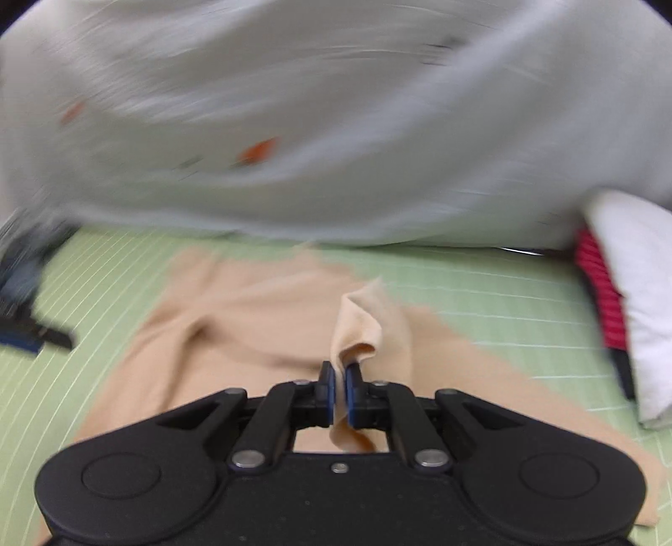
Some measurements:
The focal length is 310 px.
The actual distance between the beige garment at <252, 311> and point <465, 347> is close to 25.2 centimetres.
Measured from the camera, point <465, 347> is 32.9 centimetres away.
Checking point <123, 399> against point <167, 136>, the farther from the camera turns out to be point <167, 136>.
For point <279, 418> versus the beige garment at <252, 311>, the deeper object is the beige garment at <252, 311>.
